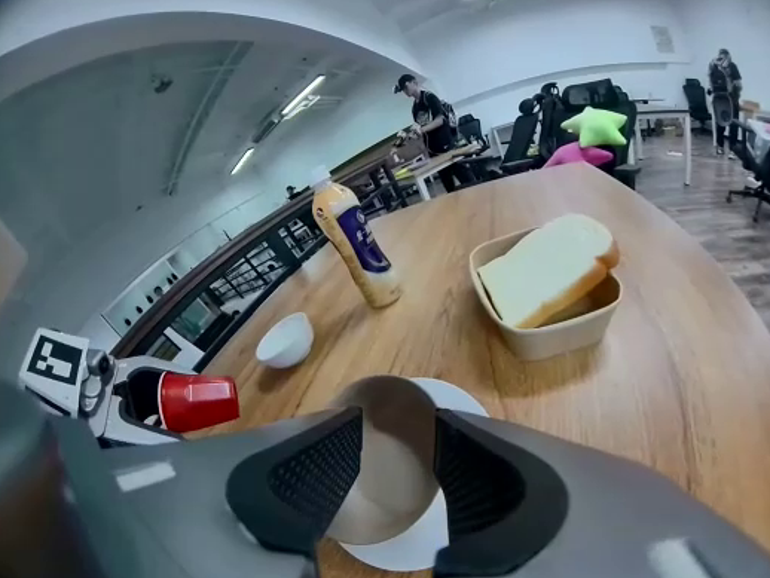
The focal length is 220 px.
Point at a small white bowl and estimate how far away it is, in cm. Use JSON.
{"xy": [275, 342], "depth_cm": 34.7}
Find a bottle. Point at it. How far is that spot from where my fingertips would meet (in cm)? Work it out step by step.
Where the fingertips would meet: at (382, 409), depth: about 10.7 cm
Bottle: at (335, 207), depth: about 26.4 cm
Ahead = object depth - fingertip depth = 26.4 - 10.7 = 15.7 cm
Right of the fingertips: about -6.9 cm
Down from the fingertips: about -17.3 cm
Distance = sqrt(ahead^2 + right^2 + down^2) = sqrt(15.7^2 + (-6.9)^2 + (-17.3)^2) = 24.4 cm
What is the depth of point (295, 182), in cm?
512.2
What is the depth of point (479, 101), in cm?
349.4
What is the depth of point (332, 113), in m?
4.21
